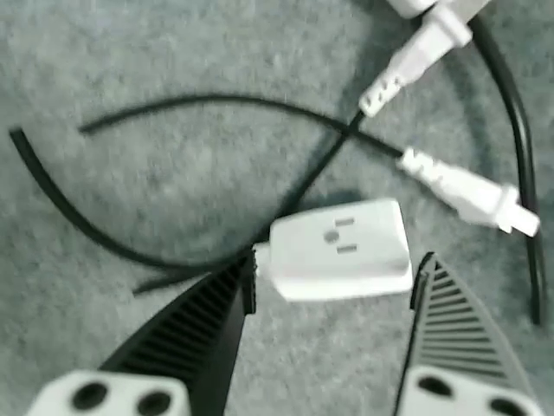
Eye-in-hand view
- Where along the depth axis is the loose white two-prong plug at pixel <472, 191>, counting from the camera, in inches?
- About 5.3 in.
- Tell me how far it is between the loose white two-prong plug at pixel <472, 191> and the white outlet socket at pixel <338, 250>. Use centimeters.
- About 4.9 cm.
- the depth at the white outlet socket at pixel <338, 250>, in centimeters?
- About 13.7 cm.
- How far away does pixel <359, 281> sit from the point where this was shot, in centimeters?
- About 13.4 cm.
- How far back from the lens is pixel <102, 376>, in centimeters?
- About 7.5 cm.
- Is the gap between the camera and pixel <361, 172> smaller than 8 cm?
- Nope.
